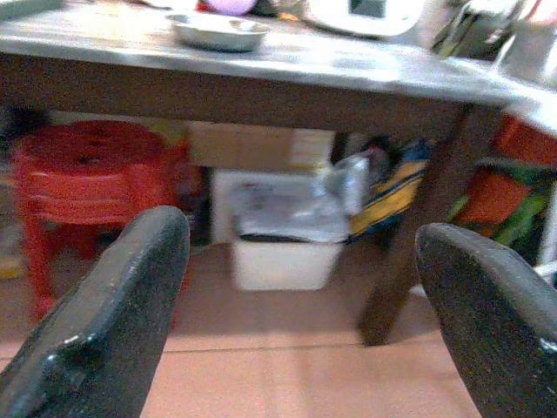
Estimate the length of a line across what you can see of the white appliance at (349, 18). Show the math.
Actual size ~ 28.3 cm
Edge pixels: (304, 18), (419, 18)
Size in pixels = 419 - 304 = 115 px
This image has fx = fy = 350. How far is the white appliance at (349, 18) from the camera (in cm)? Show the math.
Depth = focal length * actual size / size in pixels = 350 * 28.3 / 115 = 86.1 cm
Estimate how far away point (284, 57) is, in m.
0.524
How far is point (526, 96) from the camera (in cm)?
60.6
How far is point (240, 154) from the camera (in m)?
1.053
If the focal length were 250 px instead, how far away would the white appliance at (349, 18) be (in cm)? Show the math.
Depth = focal length * actual size / size in pixels = 250 * 28.3 / 115 = 61.5 cm
